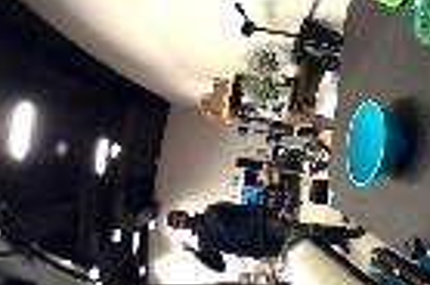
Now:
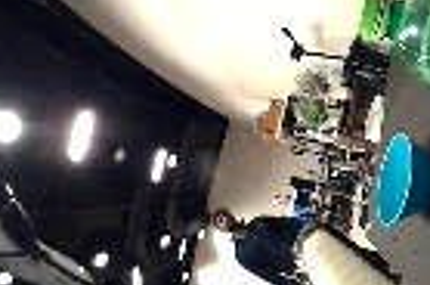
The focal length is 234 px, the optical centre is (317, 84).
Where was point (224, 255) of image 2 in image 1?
[177, 245]
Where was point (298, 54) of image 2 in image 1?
[249, 30]
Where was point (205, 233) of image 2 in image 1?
[156, 223]
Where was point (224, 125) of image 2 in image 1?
[165, 108]
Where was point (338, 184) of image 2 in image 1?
[285, 162]
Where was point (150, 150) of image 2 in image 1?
[91, 140]
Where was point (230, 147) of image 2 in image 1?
[173, 131]
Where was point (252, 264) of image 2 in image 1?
[211, 249]
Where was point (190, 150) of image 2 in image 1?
[131, 137]
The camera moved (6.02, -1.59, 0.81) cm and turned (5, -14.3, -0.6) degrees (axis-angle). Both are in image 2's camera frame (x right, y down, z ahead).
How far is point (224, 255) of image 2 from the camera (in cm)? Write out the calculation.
Match in image 1: (177, 245)
Lens distortion: too large to triangulate
Estimated depth ~ 499.5 cm
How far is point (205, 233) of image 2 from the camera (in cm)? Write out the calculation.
Match in image 1: (156, 223)
Lens distortion: too large to triangulate
Estimated depth ~ 525.2 cm
